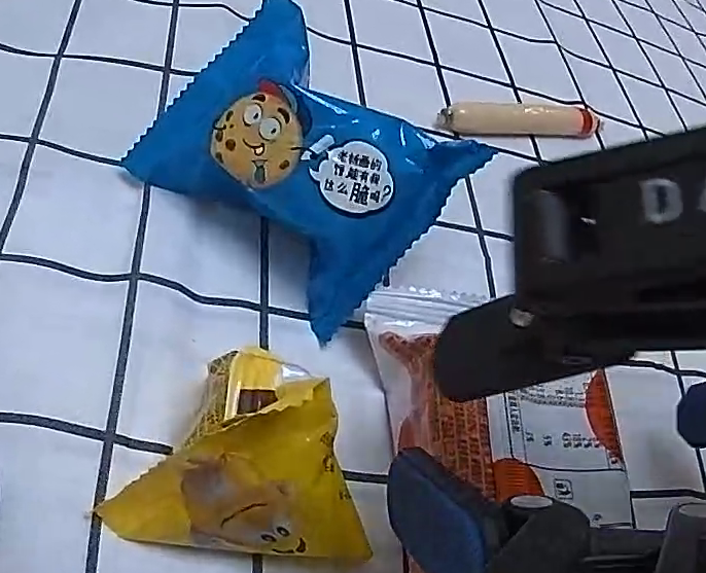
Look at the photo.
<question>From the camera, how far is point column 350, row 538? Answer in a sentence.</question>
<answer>The camera sees point column 350, row 538 at a depth of 16.6 cm.</answer>
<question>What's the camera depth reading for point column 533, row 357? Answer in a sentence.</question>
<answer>Looking through the camera, point column 533, row 357 is about 14.3 cm away.</answer>
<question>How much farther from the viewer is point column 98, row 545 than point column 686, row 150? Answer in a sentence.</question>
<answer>The distance from the camera to point column 98, row 545 exceeds that to point column 686, row 150 by 6.3 cm.</answer>
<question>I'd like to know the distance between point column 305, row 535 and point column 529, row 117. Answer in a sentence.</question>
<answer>The estimated distance from point column 529, row 117 to point column 305, row 535 is 21.6 cm.</answer>
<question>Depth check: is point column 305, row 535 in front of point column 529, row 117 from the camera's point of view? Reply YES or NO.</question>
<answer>YES</answer>
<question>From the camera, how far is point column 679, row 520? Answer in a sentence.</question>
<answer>The camera sees point column 679, row 520 at a depth of 9.7 cm.</answer>
